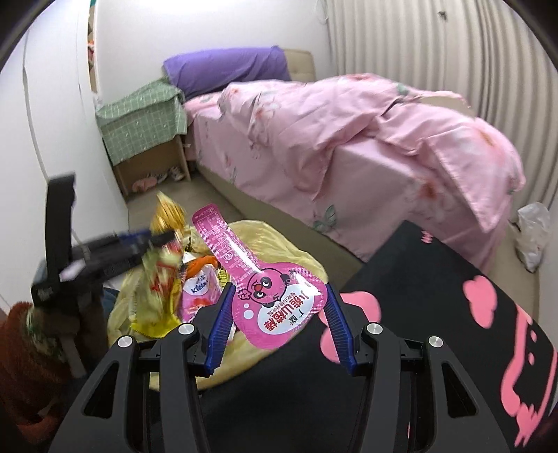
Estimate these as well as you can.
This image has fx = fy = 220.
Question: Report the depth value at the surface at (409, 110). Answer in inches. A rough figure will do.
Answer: Somewhere near 13 inches.

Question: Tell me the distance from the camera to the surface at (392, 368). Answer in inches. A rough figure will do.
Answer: It's roughly 2 inches from the lens.

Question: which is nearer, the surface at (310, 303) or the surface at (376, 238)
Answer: The surface at (310, 303), it seems.

